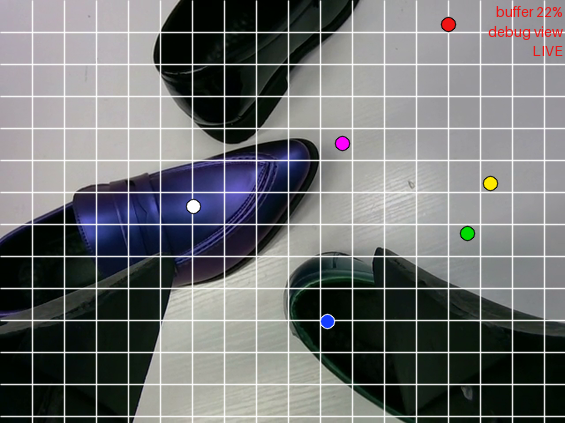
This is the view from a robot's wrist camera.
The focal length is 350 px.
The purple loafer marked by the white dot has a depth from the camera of 27.2 centimetres.
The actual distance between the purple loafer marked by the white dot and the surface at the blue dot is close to 13.2 centimetres.
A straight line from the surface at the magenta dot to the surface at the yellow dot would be 12.7 centimetres long.
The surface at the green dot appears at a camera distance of 28.2 centimetres.
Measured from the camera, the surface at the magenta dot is 31.4 centimetres away.
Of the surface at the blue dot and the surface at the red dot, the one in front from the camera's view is the surface at the blue dot.
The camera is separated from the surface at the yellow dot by 28.3 centimetres.
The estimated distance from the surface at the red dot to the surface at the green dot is 18.6 centimetres.
